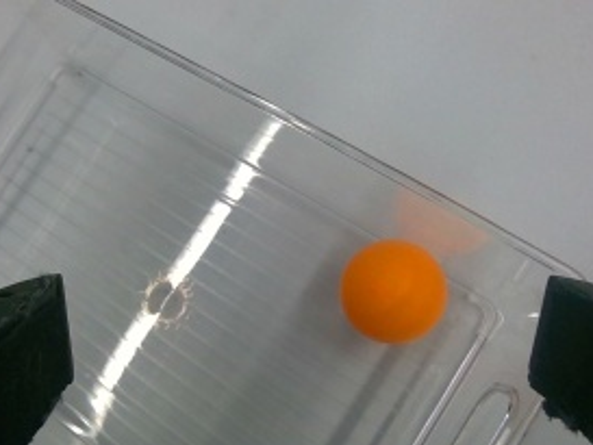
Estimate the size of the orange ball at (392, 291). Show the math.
Actual size ~ 4.1 cm
Edges: (339, 291), (448, 291)
Size in pixels = 448 - 339 = 109 px
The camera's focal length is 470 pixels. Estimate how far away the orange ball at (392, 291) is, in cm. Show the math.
Distance from the camera = focal length * actual size / size in pixels = 470 * 4.1 / 109 = 17.7 cm
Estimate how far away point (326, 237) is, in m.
0.221
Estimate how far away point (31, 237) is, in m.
0.251
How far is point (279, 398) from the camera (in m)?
0.215
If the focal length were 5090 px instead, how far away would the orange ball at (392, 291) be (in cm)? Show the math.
Distance from the camera = focal length * actual size / size in pixels = 5090 * 4.1 / 109 = 191.5 cm
